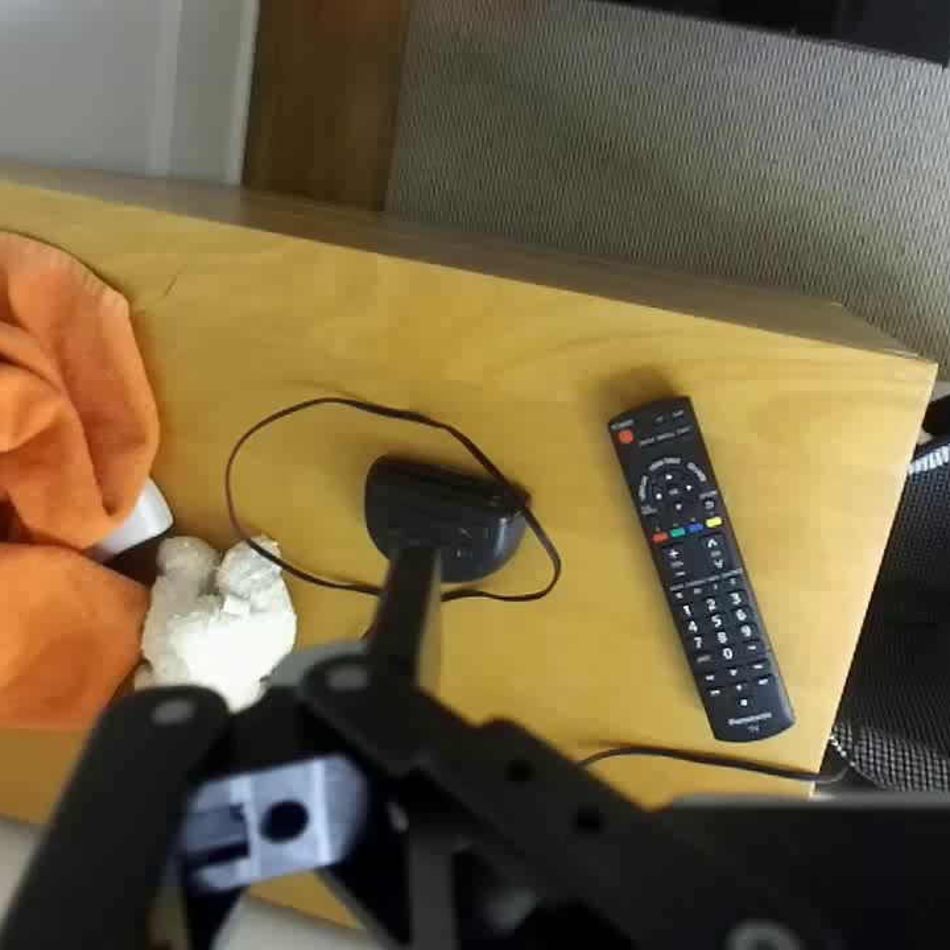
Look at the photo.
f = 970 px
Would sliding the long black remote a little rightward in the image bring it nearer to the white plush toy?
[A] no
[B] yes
[A]
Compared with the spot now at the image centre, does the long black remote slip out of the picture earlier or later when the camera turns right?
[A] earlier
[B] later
[B]
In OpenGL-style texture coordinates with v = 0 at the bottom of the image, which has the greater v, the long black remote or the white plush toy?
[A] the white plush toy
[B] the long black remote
[B]
